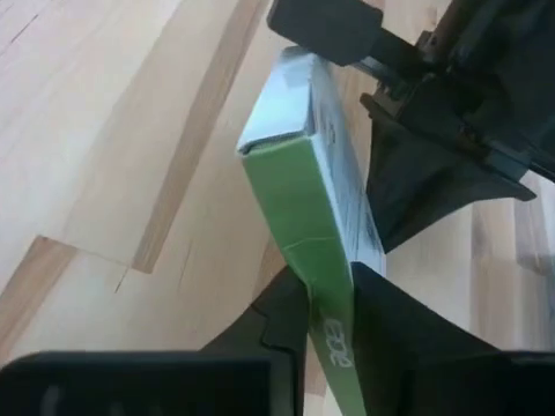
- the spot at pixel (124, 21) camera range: 7.3 inches
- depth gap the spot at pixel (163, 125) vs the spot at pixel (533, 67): 2.5 inches
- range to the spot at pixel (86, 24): 6.9 inches
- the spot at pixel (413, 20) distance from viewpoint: 11.7 inches
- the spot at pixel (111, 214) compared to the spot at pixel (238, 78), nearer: the spot at pixel (111, 214)
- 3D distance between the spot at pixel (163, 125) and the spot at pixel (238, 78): 2.1 inches
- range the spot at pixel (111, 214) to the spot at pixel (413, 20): 10.8 inches
